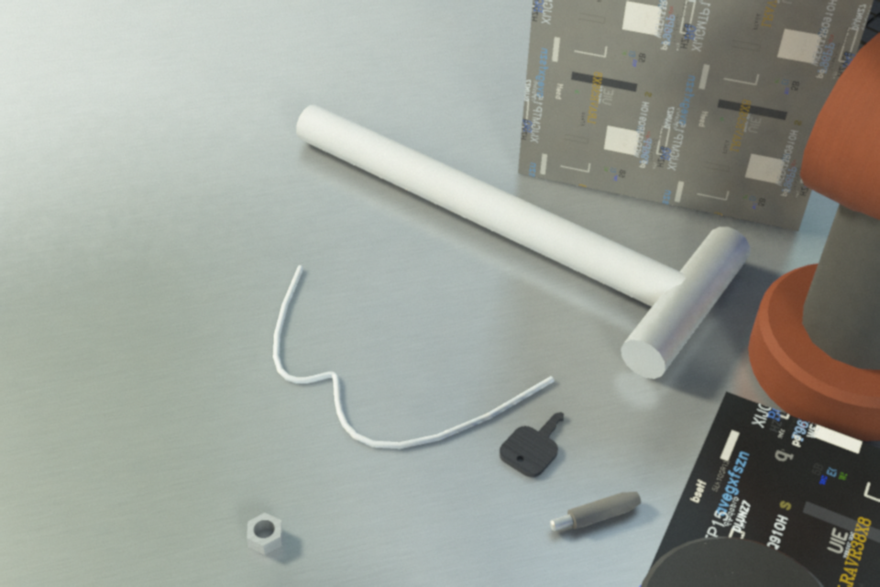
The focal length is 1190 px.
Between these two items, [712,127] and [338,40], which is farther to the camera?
[338,40]

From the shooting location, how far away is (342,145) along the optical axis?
0.756 metres

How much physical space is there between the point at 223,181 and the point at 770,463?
0.381m

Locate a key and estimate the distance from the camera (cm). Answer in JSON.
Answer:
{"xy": [531, 448], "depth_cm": 61.3}

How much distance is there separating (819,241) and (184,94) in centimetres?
43.3

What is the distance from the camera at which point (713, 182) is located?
0.728 metres

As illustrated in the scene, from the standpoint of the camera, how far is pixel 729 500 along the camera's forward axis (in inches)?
22.34

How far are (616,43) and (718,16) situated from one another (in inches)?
2.37

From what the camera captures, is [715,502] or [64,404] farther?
[64,404]

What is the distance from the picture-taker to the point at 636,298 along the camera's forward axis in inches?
26.88

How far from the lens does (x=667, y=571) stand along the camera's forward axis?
15.89 inches

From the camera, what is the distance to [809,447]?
1.937ft

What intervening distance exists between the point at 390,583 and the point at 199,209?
29.0cm

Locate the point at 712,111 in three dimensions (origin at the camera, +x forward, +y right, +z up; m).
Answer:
(0.693, 0.159, 0.106)

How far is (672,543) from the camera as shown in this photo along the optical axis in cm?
55.0

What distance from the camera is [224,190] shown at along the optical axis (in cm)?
75.2

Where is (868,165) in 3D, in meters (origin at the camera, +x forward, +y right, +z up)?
(0.528, 0.191, 0.057)

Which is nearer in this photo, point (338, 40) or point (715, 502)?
point (715, 502)
